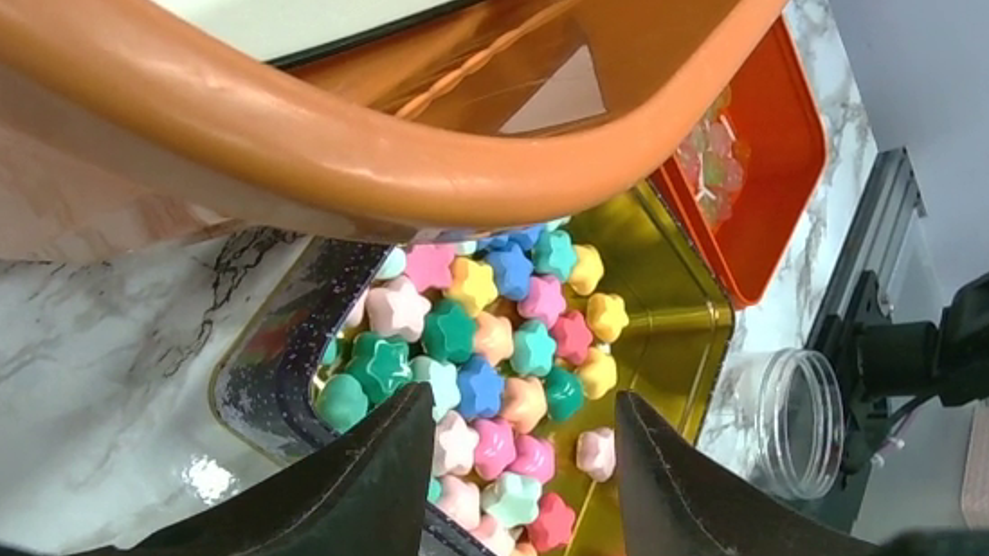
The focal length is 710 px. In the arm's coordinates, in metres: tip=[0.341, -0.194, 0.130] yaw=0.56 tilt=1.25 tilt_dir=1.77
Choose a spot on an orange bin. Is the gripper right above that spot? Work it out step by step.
Orange bin: pixel (773, 116)
Where the gripper would land: (275, 428)
Error right in the picture ~ 0.299 m
Error up in the picture ~ 0.211 m
Picture right, in the arm's axes = (cos(yaw), sin(yaw)) = (cos(0.56), sin(0.56)) = (0.847, 0.531)
Picture up, in the arm's axes = (-sin(yaw), cos(yaw)) = (-0.531, 0.847)
Move = error right * picture right + error up * picture up = 0.299 * (0.847, 0.531) + 0.211 * (-0.531, 0.847) = (0.141, 0.337) m
Goal = tip + move = (0.341, -0.194) + (0.141, 0.337) = (0.482, 0.143) m
Distance to move = sqrt(0.141**2 + 0.337**2) = 0.365 m
Lined up (within 0.02 m)? 0.365 >= 0.02, so no
